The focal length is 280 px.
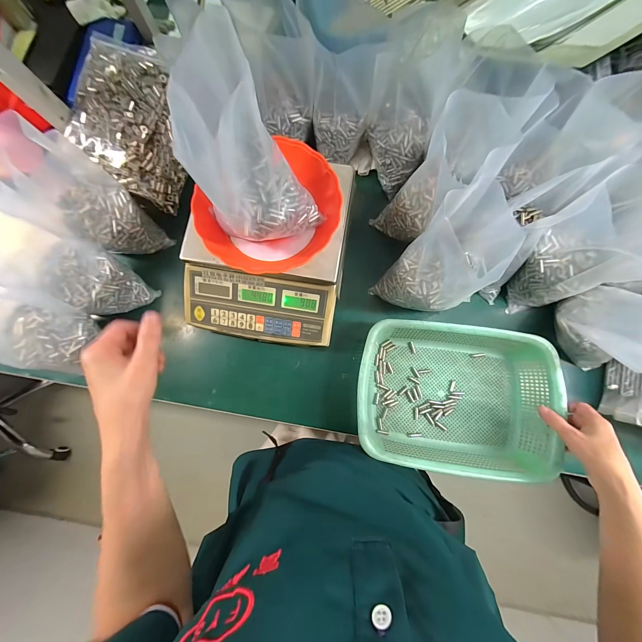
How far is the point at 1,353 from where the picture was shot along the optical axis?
1.358 ft

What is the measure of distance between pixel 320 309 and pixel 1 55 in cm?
54.0

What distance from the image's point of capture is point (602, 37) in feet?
1.512

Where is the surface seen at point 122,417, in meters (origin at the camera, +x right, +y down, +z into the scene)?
(-0.174, 0.084, 0.248)

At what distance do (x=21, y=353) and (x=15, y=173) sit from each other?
0.260 metres

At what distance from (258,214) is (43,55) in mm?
709

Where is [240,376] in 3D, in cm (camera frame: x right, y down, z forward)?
(-14.9, 10.3, 52.5)

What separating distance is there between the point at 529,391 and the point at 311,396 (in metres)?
0.367

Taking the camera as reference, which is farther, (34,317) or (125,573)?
(34,317)

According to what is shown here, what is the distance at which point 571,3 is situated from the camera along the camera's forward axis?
528 millimetres

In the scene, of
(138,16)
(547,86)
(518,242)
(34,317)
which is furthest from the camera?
(138,16)

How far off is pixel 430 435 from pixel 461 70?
0.568 meters

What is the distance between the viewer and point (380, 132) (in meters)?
0.504

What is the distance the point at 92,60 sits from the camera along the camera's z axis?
0.457 meters

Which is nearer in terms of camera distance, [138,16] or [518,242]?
[518,242]

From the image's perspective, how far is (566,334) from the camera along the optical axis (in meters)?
0.480

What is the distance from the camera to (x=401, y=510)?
26.9 centimetres

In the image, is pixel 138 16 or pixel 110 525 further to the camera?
pixel 138 16

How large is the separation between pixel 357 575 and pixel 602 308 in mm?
560

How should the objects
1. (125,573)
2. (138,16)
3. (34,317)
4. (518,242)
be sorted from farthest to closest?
(138,16) > (34,317) > (518,242) > (125,573)

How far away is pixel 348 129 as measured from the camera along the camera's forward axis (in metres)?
0.500

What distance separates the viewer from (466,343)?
51.3 cm

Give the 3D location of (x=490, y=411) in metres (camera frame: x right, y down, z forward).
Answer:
(0.296, 0.158, 0.494)
